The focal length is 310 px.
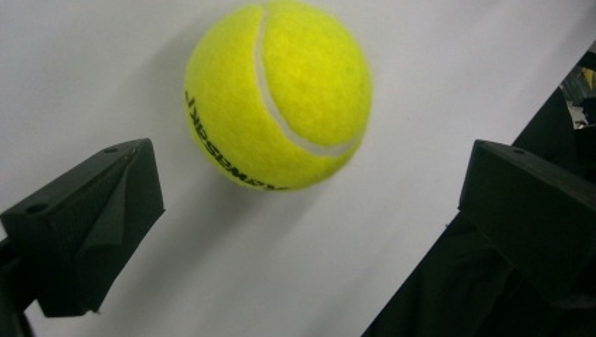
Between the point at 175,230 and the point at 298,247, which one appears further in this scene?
the point at 298,247

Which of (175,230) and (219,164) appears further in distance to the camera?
(175,230)

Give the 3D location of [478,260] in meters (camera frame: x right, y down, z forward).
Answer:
(0.146, 0.075, 0.243)

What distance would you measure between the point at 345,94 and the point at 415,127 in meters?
0.102

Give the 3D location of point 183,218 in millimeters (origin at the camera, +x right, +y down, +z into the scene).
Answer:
(-52, 23, 138)

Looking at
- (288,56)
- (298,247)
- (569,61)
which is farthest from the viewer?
(569,61)

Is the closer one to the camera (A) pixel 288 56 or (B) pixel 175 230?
(A) pixel 288 56

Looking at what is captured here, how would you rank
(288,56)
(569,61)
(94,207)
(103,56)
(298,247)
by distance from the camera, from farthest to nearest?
(569,61)
(298,247)
(103,56)
(288,56)
(94,207)

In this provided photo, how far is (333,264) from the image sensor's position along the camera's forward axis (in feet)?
0.553

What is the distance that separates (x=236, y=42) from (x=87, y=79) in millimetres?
74

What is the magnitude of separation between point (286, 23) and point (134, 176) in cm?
6.0

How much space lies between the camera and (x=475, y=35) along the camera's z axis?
18.5 centimetres

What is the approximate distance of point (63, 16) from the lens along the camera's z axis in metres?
0.115

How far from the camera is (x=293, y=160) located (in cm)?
9.1

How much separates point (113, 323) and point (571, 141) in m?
0.397

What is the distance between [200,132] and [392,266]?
0.143m

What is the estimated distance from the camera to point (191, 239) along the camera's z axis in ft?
0.462

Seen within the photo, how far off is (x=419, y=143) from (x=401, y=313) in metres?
0.135

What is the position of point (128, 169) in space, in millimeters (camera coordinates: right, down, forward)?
(-40, 0, 72)

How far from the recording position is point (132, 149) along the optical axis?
0.248ft

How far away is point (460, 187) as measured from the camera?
0.638ft

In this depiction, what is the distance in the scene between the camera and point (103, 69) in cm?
12.1

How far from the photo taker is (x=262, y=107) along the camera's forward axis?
0.084m
